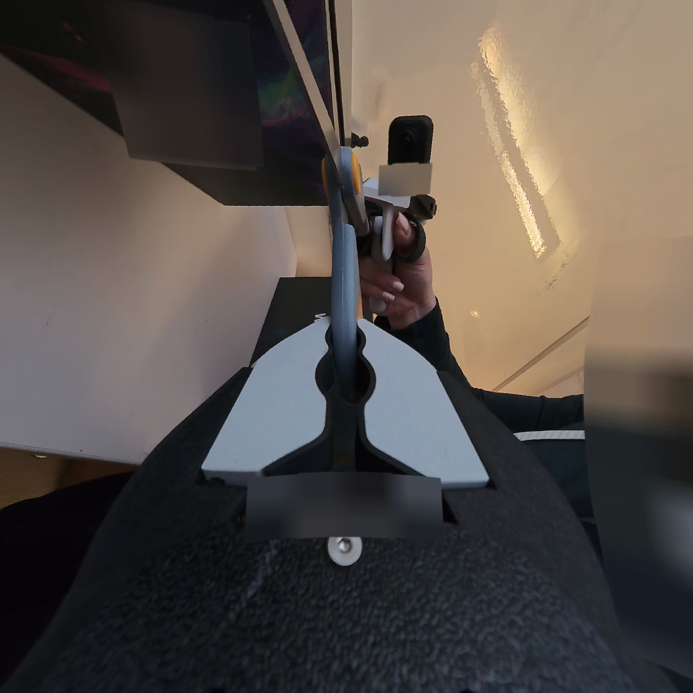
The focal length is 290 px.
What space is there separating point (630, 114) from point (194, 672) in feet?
3.534

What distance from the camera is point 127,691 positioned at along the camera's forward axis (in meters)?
0.035

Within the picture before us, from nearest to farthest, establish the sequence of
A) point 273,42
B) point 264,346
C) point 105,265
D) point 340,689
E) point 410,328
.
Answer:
point 340,689 < point 273,42 < point 105,265 < point 410,328 < point 264,346

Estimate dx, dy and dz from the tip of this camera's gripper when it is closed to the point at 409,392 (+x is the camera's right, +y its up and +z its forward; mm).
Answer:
(20, -24, -56)

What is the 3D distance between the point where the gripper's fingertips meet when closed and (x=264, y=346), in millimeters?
537

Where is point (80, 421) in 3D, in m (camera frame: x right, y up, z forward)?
(-0.220, -0.062, 0.240)

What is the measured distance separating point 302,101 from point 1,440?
31.5cm

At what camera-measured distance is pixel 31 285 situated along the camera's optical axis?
203mm

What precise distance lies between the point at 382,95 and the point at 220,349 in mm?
651

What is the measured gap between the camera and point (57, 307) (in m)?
0.221

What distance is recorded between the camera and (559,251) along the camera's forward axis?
3.386ft

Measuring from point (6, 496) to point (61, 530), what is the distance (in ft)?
2.389

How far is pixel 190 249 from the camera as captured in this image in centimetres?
39.3

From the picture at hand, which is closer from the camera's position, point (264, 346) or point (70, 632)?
point (70, 632)

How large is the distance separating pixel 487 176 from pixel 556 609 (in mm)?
972

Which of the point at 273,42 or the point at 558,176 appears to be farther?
the point at 558,176

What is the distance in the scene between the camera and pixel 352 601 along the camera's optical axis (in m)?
0.043

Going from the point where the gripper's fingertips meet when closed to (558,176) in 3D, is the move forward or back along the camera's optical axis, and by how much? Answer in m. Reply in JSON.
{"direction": "forward", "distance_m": 0.649}

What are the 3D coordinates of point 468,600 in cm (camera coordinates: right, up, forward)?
(1.8, -3.8, 4.3)

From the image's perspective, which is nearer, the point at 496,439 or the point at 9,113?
the point at 496,439

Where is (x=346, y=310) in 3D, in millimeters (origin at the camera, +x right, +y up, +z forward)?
(0, 14, 114)

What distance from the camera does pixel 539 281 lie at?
1173 mm

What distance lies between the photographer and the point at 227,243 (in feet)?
1.649

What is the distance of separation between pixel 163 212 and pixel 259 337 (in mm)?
359

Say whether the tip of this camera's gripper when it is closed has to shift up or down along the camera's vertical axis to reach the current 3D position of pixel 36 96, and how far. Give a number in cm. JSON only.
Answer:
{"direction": "up", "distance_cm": 16.6}

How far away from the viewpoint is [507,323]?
1.452 metres

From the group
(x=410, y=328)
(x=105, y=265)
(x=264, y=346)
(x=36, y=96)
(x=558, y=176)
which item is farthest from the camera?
(x=558, y=176)
